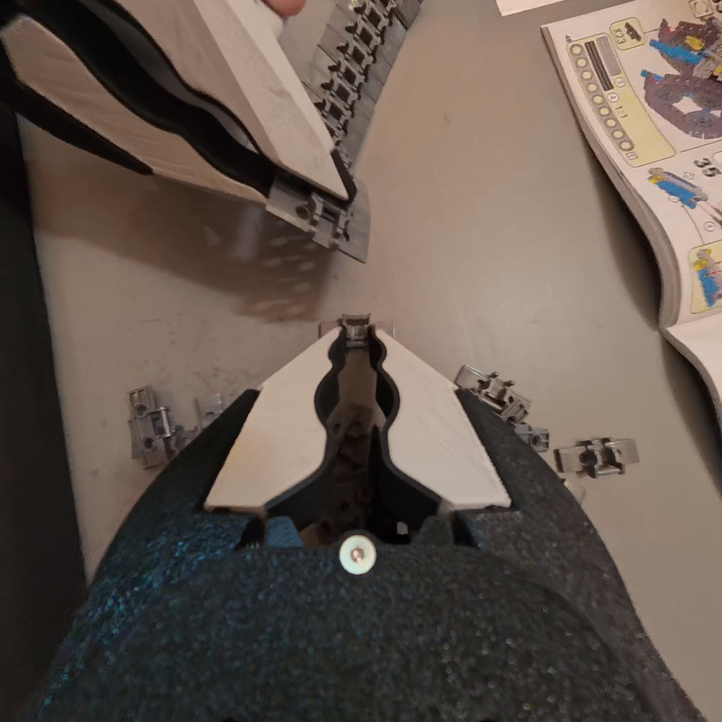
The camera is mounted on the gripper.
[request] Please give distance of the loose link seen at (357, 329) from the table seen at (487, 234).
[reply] 8.9 centimeters
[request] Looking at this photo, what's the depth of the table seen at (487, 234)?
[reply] 16.4 centimeters or so.
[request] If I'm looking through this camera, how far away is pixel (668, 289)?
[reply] Roughly 14.9 centimeters.
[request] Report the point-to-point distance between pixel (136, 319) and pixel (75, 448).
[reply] Just about 7.1 centimeters.
